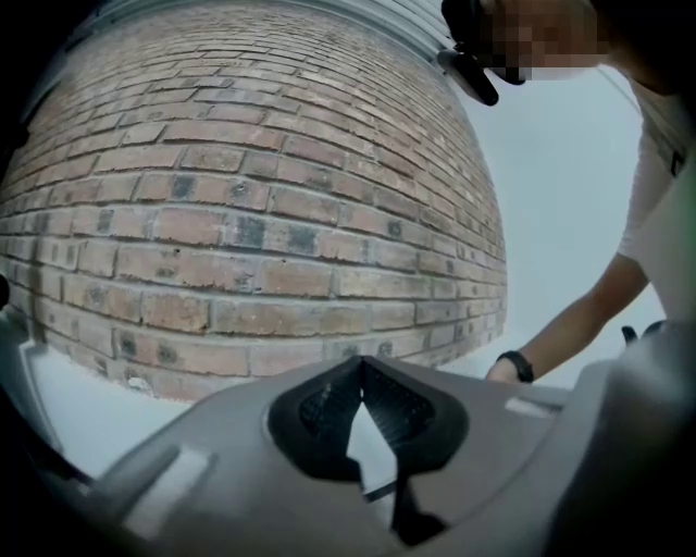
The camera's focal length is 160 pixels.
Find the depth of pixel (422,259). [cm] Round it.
34 cm or so.
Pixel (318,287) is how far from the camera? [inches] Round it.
It's roughly 9 in from the lens.
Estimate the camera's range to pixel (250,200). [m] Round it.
Roughly 0.20 m.
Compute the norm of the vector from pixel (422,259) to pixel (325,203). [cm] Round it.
23 cm or so.
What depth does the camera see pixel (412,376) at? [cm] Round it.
It's 7 cm away.
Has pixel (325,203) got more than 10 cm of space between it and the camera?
Yes.
